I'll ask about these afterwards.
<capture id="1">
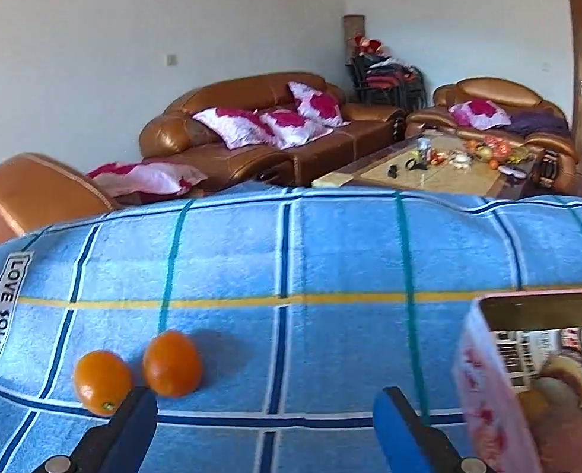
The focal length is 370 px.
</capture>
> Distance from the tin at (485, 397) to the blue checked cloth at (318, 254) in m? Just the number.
0.133
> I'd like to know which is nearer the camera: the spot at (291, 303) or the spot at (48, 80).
spot at (291, 303)
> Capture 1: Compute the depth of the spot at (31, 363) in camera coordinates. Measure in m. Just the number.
0.200
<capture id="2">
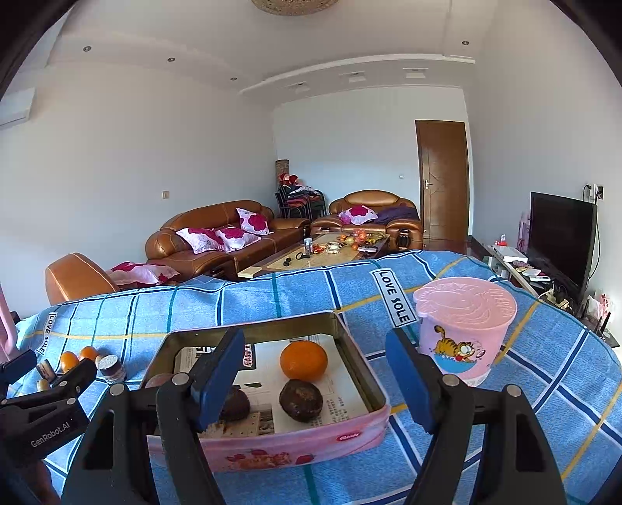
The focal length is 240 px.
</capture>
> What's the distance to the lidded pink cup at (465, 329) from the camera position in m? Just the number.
0.152
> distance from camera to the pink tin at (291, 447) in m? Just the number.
0.122
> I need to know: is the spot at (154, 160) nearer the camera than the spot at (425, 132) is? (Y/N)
Y
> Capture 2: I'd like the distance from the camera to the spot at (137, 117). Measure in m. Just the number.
1.666
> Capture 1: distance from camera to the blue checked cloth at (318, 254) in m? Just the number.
0.232
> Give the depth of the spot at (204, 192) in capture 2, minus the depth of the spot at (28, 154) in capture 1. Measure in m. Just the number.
1.811
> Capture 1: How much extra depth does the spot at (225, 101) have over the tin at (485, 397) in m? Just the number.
2.304
